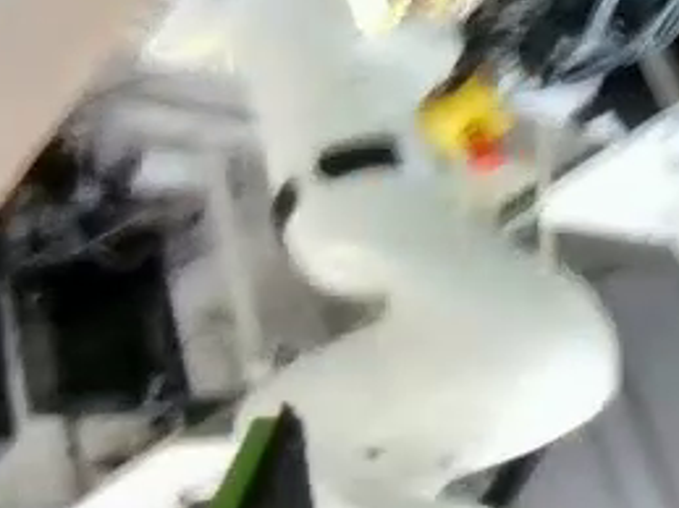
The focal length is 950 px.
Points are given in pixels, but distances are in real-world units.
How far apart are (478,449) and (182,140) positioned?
1.851 meters

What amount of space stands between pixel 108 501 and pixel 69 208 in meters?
0.780

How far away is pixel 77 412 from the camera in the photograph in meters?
2.541

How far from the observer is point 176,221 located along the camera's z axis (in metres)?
2.646

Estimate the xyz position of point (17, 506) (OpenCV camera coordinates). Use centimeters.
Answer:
(-91.1, 69.2, 249.0)

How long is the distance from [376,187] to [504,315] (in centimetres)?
12.4

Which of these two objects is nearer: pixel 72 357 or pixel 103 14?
pixel 103 14

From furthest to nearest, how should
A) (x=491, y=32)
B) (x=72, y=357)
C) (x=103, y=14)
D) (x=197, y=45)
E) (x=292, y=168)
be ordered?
(x=72, y=357) → (x=491, y=32) → (x=197, y=45) → (x=292, y=168) → (x=103, y=14)

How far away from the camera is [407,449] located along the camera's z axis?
1.789 ft

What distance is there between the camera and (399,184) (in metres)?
0.598

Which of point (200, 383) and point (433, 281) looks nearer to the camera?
point (433, 281)

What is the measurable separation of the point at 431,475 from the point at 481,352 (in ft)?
0.284

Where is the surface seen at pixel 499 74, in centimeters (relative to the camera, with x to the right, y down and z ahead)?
(15.1, -17.3, 89.4)

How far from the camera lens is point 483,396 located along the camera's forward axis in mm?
526

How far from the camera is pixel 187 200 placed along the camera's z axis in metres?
2.538

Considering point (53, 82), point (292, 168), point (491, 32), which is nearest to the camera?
point (53, 82)

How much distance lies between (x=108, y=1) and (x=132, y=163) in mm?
1910

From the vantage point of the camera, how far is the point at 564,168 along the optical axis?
100.0cm

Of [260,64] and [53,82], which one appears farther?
[260,64]

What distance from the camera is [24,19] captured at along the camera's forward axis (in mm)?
479

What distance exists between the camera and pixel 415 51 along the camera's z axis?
688 millimetres

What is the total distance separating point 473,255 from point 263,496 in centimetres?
44.8

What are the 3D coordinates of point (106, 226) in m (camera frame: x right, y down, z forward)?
(-0.639, -0.069, 2.551)
